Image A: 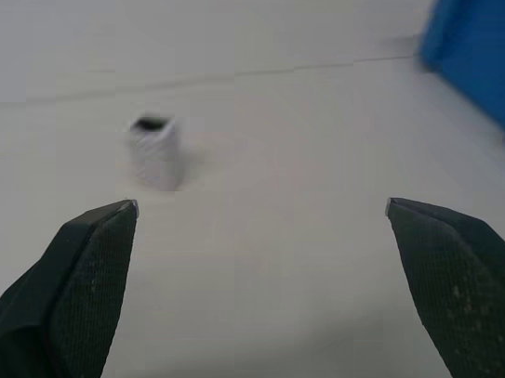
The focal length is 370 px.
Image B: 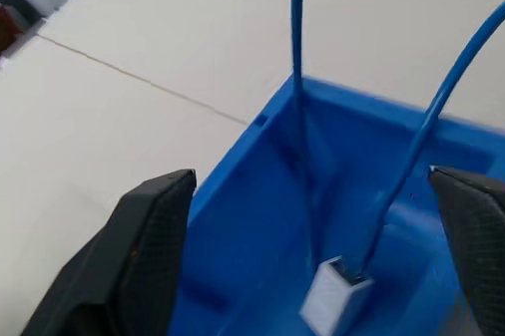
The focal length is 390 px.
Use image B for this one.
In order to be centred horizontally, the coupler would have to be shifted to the left.
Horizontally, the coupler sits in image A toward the left.
